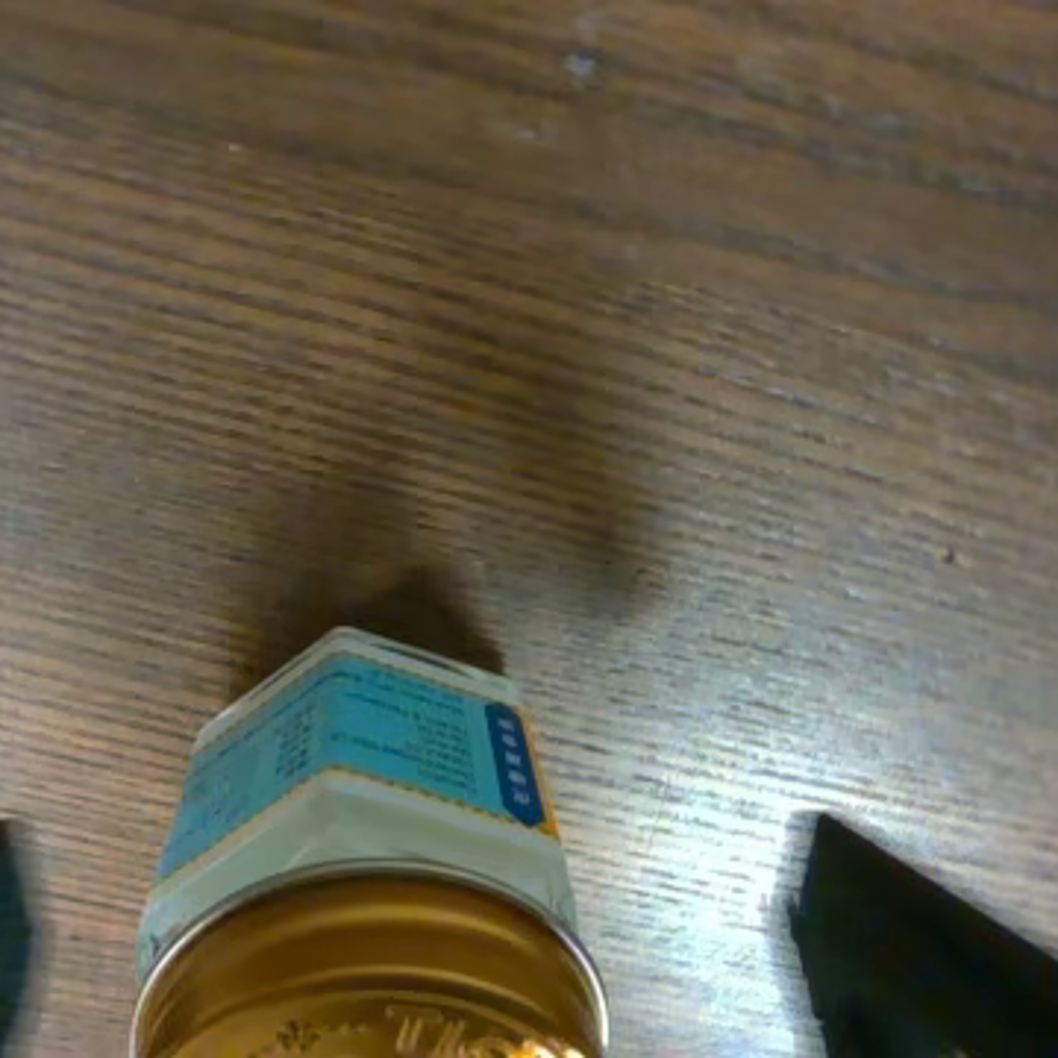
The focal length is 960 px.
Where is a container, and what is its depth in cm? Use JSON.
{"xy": [354, 927], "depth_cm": 7.0}
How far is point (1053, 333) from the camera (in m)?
0.104
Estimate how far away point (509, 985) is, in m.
0.069
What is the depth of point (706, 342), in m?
0.103
